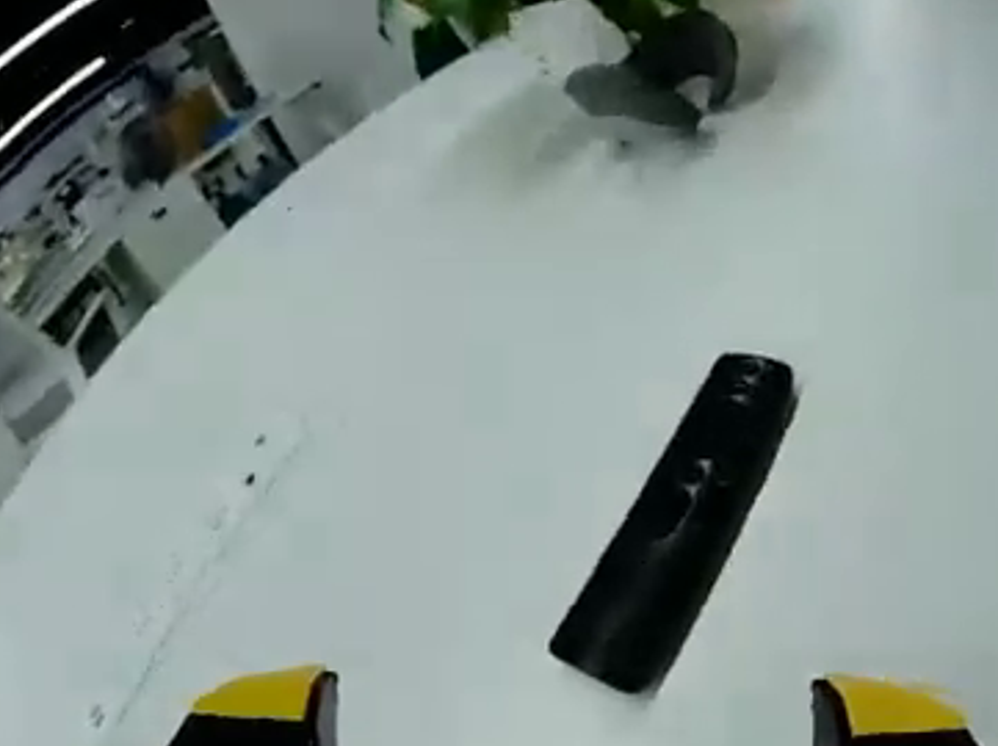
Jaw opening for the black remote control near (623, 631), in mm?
It measures about 40 mm.
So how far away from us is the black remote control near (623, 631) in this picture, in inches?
The depth is 7.3 in.
